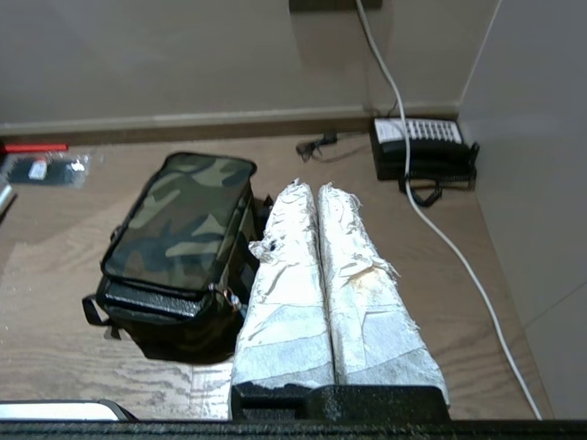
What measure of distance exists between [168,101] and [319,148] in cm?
37.6

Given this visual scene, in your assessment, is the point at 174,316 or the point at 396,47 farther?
the point at 396,47

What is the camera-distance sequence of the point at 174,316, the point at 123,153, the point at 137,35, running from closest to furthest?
the point at 174,316
the point at 137,35
the point at 123,153

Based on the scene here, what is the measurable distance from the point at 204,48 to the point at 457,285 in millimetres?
695

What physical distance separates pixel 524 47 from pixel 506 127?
141 mm

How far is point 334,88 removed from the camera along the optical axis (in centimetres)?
90.4

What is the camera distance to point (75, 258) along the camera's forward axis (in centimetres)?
82.7

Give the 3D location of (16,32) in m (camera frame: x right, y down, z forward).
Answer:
(-0.548, -0.372, 0.757)

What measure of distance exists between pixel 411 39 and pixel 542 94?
284mm

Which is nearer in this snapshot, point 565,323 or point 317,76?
point 565,323

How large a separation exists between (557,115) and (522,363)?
0.42 m

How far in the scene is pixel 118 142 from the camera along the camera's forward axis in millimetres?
999

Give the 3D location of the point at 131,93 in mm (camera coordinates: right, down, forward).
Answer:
(-372, -290, 892)

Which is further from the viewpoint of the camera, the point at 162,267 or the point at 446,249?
the point at 446,249

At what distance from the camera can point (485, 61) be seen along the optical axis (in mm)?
822

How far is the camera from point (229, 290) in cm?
63.6

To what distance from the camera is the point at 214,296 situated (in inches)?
23.74

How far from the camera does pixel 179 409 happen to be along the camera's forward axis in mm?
660

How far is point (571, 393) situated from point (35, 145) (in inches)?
48.94

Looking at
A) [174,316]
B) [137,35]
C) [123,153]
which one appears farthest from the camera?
[123,153]

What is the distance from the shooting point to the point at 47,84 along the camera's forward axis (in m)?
0.86

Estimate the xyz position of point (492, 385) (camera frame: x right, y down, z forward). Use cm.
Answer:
(33.6, 28.1, 67.4)

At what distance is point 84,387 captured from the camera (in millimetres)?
683
